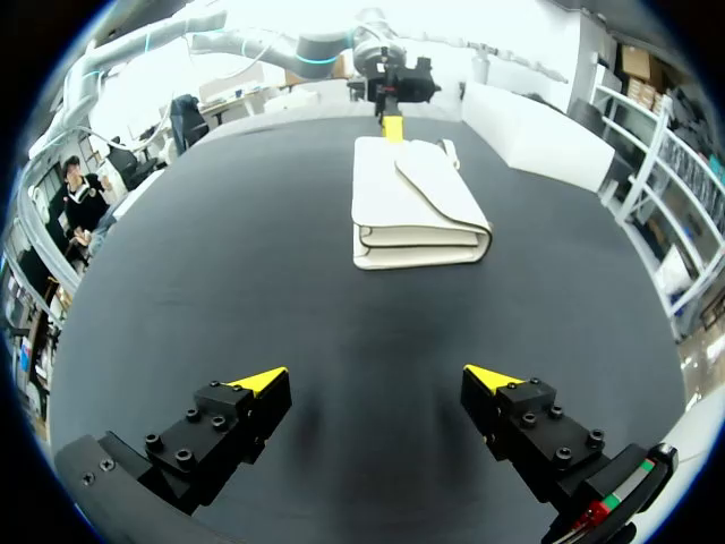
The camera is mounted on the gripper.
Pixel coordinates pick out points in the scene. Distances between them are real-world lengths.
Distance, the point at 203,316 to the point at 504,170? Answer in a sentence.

It's about 545 mm.

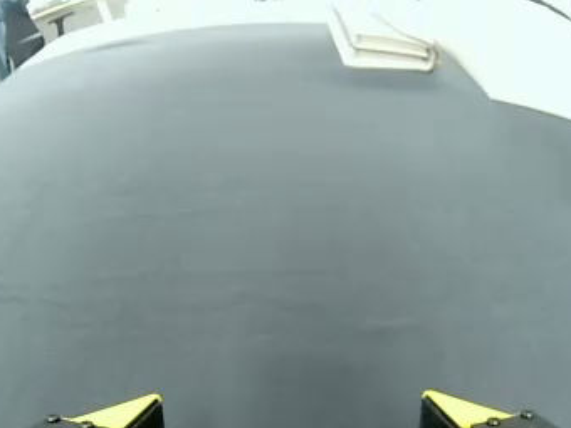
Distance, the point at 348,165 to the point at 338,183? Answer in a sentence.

It's about 27 mm.

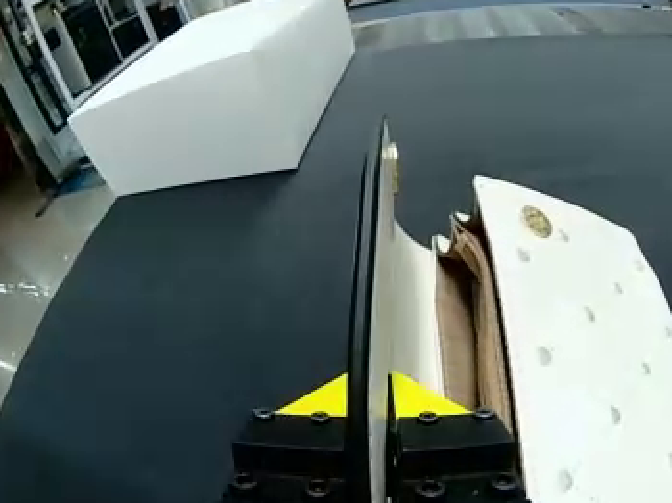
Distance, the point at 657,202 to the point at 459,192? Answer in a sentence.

It's about 189 mm.

